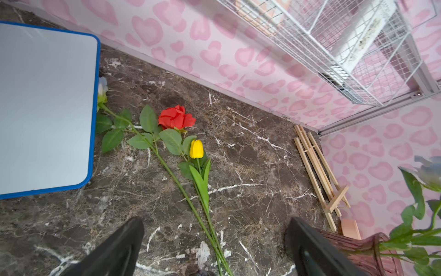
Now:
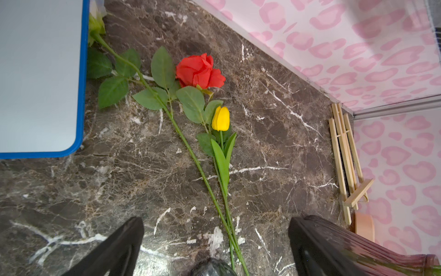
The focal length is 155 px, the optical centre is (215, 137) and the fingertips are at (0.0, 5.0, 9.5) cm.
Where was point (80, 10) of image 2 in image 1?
[91, 93]
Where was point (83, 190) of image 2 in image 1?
[89, 216]
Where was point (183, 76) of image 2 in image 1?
[164, 122]
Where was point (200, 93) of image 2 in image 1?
[177, 132]
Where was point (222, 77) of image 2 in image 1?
[193, 119]
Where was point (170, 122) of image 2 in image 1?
[156, 157]
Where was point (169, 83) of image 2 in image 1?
[153, 128]
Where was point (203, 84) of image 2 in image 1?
[178, 126]
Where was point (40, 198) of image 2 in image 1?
[57, 225]
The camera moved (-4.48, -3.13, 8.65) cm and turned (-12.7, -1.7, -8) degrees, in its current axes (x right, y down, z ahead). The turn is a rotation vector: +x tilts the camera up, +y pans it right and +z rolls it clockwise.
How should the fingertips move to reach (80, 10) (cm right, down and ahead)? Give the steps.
In image 1: (91, 93)
Lens distortion: small, but non-square pixels can throw off triangulation
Estimated depth ≈ 18.6 cm
Right of the camera ≈ -16.3 cm
Down from the camera ≈ -14.4 cm
From the fingertips = (right, down, depth) − fingertips = (-16.3, -14.4, 18.6) − (0.0, 5.0, 9.5) = (-16.3, -19.4, 9.1) cm
Between the fingers? no
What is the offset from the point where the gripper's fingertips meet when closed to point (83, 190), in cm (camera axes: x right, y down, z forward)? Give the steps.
In image 1: (89, 216)
Lens distortion: small, but non-square pixels can throw off triangulation
Estimated depth ≈ 20.7 cm
Right of the camera ≈ -17.7 cm
Down from the camera ≈ 6.6 cm
From the fingertips = (right, down, depth) − fingertips = (-17.7, 6.6, 20.7) − (0.0, 5.0, 9.5) = (-17.7, 1.6, 11.2) cm
Between the fingers? no
